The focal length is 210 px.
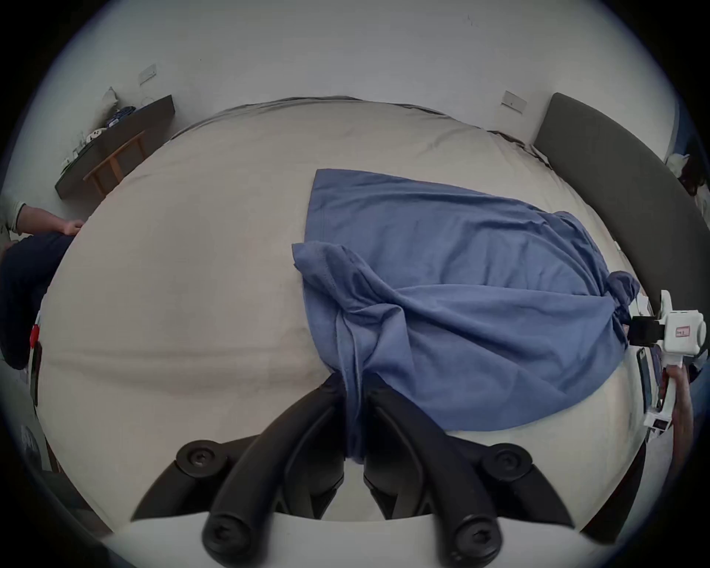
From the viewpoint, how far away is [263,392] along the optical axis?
0.127 meters

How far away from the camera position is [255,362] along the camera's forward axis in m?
0.138

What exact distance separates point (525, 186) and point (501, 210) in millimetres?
272

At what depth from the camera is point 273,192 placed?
0.844 ft

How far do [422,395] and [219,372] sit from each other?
155 mm

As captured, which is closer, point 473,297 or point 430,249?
point 473,297

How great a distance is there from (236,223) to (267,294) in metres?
0.116

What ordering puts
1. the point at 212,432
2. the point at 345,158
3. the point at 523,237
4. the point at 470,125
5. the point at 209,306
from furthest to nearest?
the point at 470,125
the point at 345,158
the point at 523,237
the point at 209,306
the point at 212,432

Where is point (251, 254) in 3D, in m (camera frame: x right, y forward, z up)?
(-0.105, 0.194, 0.031)

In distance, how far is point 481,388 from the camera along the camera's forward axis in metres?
0.140

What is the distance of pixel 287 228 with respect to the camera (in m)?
0.217

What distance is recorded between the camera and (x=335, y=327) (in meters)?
0.149

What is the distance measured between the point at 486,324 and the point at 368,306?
108 millimetres

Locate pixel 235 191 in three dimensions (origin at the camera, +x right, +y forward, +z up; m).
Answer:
(-0.177, 0.258, 0.138)

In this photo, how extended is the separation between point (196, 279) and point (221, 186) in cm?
18.5

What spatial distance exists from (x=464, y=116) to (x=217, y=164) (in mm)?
1243

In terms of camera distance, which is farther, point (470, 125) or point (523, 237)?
point (470, 125)

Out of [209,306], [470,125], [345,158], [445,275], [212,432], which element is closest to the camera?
[212,432]

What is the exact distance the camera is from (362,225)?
0.226 meters

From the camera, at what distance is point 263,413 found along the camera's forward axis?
0.119 meters

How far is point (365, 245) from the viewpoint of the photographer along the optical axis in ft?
0.683

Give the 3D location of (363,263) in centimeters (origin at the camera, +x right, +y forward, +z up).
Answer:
(0.7, 17.4, 1.8)

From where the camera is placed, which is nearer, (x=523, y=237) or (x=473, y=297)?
(x=473, y=297)
